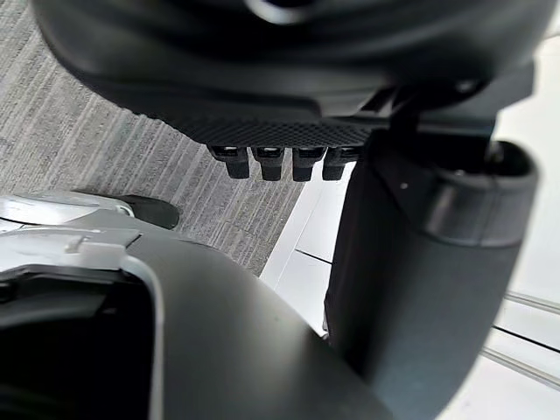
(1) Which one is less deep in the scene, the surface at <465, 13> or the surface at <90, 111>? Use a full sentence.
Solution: Of the surface at <465, 13> and the surface at <90, 111>, the shallower in depth is the surface at <465, 13>.
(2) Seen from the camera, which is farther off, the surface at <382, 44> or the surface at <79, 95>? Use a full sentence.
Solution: From the camera's viewpoint, the farther of the surface at <382, 44> and the surface at <79, 95> is the surface at <79, 95>.
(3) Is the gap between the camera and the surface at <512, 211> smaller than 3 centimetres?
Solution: no
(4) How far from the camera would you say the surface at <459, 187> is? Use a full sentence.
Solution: Relative to the camera, the surface at <459, 187> sits at a depth of 3.8 centimetres.
